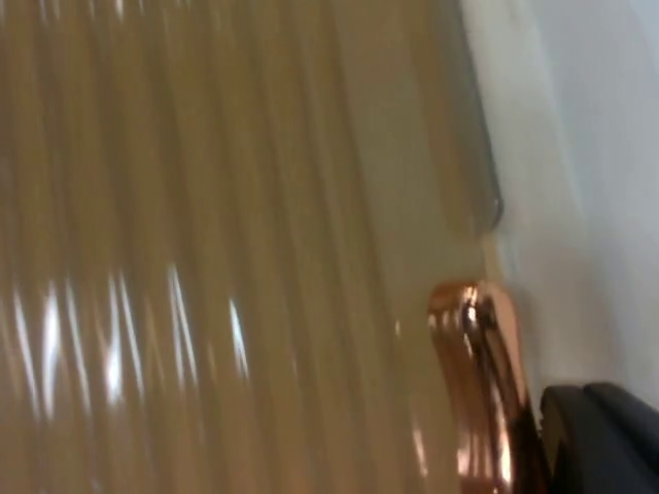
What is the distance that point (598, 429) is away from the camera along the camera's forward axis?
0.121 m

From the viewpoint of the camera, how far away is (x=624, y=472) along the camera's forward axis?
0.109 metres

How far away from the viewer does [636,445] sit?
11.6 centimetres

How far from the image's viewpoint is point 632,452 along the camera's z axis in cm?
11.4

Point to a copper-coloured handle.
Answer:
[476, 385]

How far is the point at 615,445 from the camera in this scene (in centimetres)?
11.6
